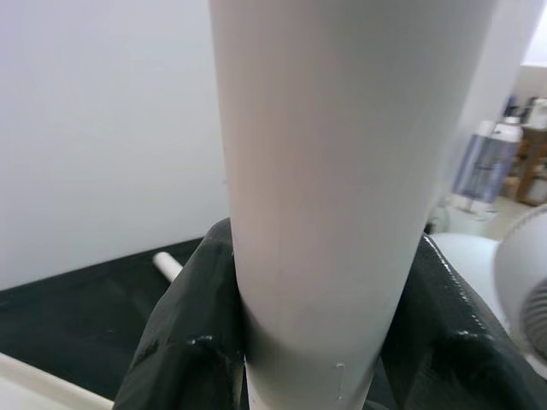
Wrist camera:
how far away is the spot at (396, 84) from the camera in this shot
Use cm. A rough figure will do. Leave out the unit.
5

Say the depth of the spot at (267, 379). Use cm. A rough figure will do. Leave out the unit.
7

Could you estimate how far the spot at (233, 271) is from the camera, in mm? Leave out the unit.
66

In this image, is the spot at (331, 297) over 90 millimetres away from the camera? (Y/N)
N

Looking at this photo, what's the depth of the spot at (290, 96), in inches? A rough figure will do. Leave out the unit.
2

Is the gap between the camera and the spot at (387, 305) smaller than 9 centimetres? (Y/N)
Y

